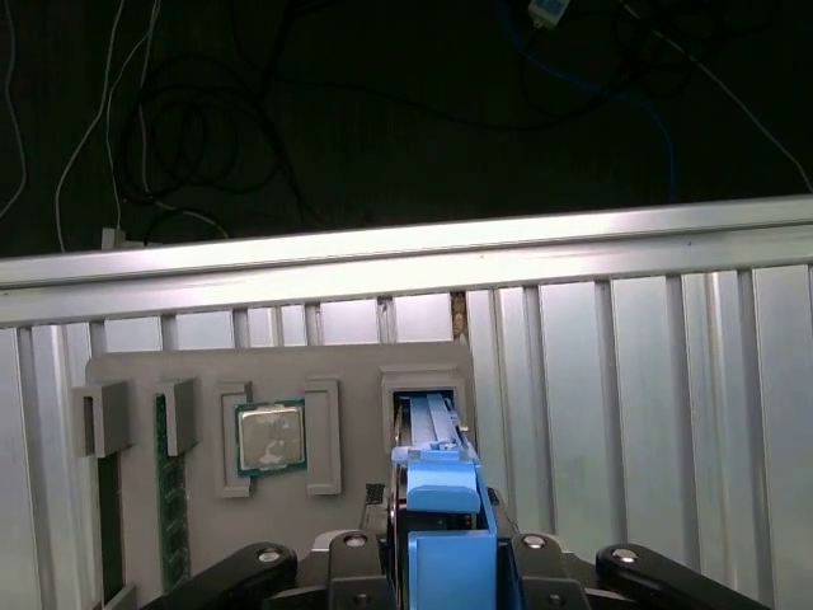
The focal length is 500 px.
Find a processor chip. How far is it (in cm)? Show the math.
Location: (269, 439)
Edge pixels: (236, 441), (303, 434)
Size in pixels = √((303 - 236)² + (441 - 434)²) = 67 px
Real size ≈ 3.4 cm
Depth = focal length × real size / size in pixels = 500 × 3.4 / 67 = 25.4 cm
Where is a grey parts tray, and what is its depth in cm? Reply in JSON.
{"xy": [344, 362], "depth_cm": 26.8}
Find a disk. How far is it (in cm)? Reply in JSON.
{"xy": [443, 510], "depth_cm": 12.1}
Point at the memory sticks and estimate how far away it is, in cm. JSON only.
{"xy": [167, 497], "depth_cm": 24.9}
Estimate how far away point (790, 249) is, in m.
0.275
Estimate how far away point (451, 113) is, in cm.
109.6
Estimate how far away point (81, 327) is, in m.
0.274
